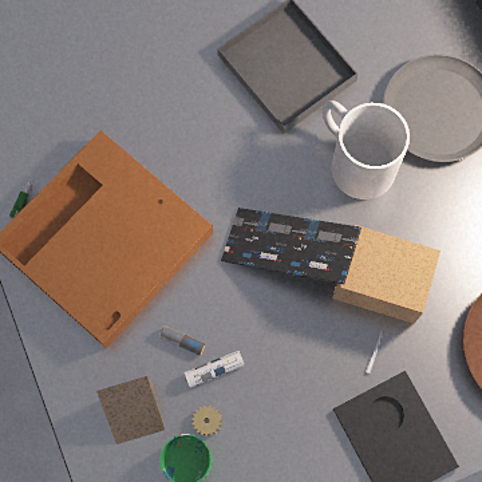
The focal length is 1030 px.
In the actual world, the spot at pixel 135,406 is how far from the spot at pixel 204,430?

7.9 cm

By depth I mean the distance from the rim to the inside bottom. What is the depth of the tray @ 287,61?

1.8 cm

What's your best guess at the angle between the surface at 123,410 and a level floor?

50°

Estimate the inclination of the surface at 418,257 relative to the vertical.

90°

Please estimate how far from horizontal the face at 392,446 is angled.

0°

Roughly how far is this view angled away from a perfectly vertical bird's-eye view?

15°

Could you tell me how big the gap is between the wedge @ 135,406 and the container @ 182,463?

1.6 cm

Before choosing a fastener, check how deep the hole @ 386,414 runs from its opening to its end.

0.6 cm

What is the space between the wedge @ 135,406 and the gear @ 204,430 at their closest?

3.1 cm

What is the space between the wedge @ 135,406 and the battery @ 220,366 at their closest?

3.6 cm

